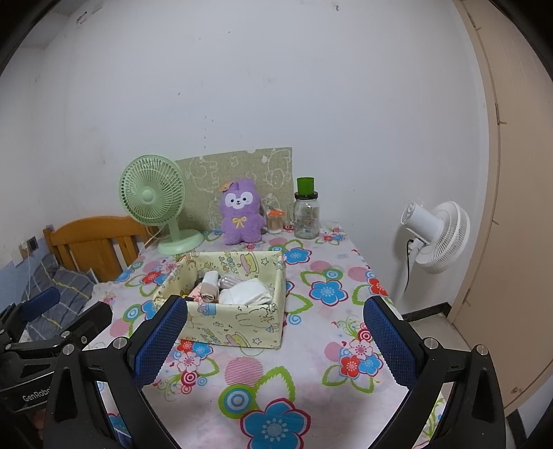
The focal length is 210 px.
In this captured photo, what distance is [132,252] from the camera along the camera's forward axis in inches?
31.27

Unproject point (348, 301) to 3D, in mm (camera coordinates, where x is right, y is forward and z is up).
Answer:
(143, 386, -127)

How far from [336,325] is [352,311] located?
4.8 cm

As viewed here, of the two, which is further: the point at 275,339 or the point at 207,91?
the point at 207,91

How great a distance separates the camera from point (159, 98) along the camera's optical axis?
0.58 meters

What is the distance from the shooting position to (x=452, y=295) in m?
0.99

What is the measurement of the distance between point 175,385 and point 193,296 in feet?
0.51

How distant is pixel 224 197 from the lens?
0.68 metres

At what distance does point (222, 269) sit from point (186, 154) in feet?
1.63

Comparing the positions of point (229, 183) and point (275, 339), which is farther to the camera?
point (229, 183)

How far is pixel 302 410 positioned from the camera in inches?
7.89

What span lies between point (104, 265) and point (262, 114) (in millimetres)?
1012

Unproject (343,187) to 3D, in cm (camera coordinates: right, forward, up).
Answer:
(24.9, 73.7, 18.0)

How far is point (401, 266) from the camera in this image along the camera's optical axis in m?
0.88

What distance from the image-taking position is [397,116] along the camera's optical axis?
62.0cm

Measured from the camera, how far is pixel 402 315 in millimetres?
1034

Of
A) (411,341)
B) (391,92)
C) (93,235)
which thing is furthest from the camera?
(93,235)

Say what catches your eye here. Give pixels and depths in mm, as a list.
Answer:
- small orange-capped jar (275, 221): 699 mm
- beige roll (209, 288): 334 mm
- white folded cloth (249, 293): 321 mm
- white floor fan (435, 236): 599 mm
- purple plush toy (240, 212): 648 mm
- green desk fan (153, 200): 514 mm
